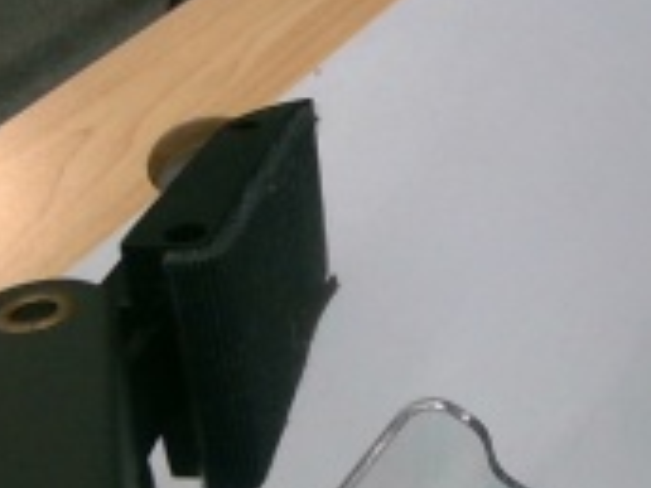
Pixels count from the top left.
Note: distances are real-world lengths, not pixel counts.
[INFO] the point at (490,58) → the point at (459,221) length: 93 millimetres.
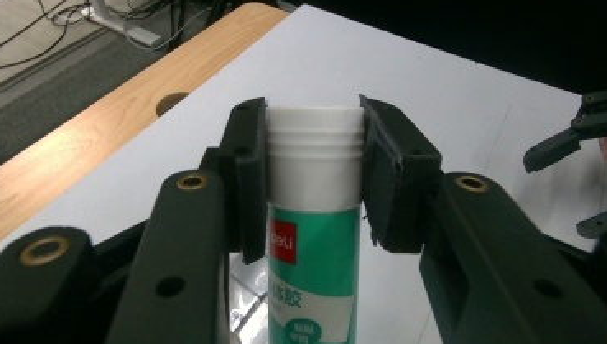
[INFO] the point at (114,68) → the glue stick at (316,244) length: 1552 millimetres.
